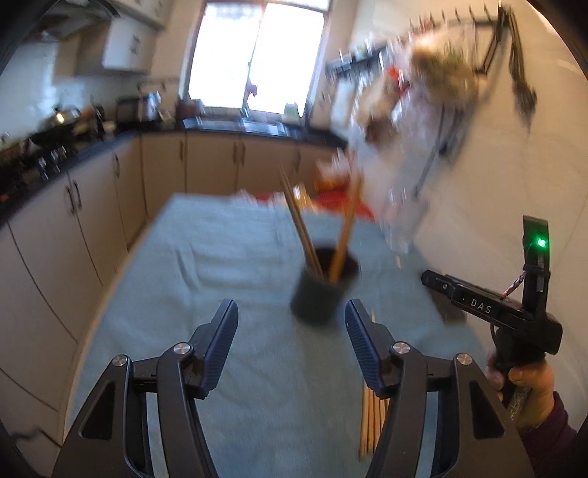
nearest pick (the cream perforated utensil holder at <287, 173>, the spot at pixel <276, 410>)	can't see any cream perforated utensil holder
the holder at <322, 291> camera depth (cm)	28.1
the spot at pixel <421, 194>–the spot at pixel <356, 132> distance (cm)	75.3
